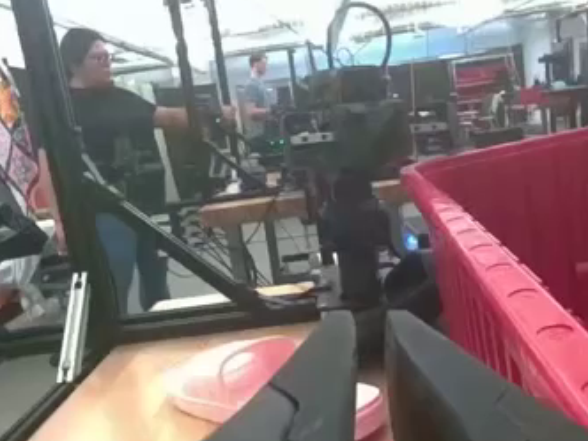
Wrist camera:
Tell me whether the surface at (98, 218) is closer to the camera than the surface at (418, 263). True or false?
False.
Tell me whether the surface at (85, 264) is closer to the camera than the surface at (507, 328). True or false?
False.
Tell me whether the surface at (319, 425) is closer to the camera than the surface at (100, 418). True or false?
True.
